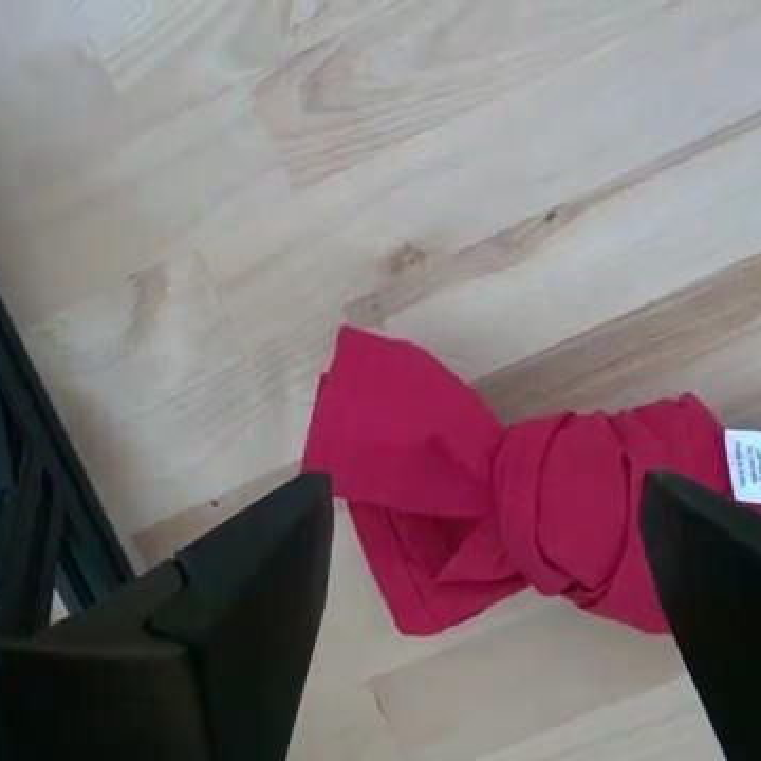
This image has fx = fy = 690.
To be level with the red cloth @ (597, 508), the gripper must still advance 97 millimetres.
Measured sideways from the fingers, the position of the red cloth @ (597, 508) is 43 millimetres right.
